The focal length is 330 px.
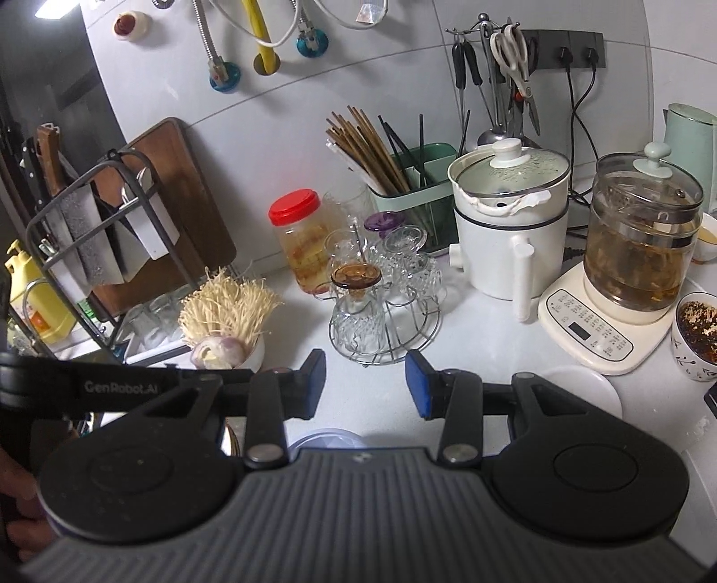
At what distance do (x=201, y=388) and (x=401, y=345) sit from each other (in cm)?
38.4

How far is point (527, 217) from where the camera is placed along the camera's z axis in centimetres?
36.6

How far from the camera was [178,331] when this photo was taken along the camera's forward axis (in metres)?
0.610

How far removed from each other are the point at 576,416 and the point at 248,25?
0.593 m

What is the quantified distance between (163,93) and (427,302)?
58.8 centimetres

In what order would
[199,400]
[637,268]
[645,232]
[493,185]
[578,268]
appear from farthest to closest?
[578,268]
[493,185]
[637,268]
[645,232]
[199,400]

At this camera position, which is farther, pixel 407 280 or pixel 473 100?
pixel 473 100

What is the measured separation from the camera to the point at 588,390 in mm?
286

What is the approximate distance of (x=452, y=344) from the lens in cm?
43.7

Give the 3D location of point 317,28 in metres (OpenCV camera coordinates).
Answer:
(-0.075, -0.412, 0.432)

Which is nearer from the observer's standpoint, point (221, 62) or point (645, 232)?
point (645, 232)

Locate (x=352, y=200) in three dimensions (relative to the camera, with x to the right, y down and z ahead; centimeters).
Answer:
(-1.8, -12.5, 52.5)

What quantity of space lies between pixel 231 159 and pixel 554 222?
0.532 metres

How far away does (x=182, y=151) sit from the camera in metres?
0.493

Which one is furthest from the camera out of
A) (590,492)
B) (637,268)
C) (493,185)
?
(493,185)

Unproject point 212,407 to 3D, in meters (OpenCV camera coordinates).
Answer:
(-0.038, 0.033, 0.073)

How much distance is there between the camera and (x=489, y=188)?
1.243ft

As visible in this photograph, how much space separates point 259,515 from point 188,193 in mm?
594

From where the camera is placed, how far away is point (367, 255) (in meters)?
0.434

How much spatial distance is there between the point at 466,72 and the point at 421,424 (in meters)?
0.547

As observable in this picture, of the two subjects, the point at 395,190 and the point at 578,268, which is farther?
the point at 395,190

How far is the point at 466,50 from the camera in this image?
434 mm

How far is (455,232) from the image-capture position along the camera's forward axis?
576mm
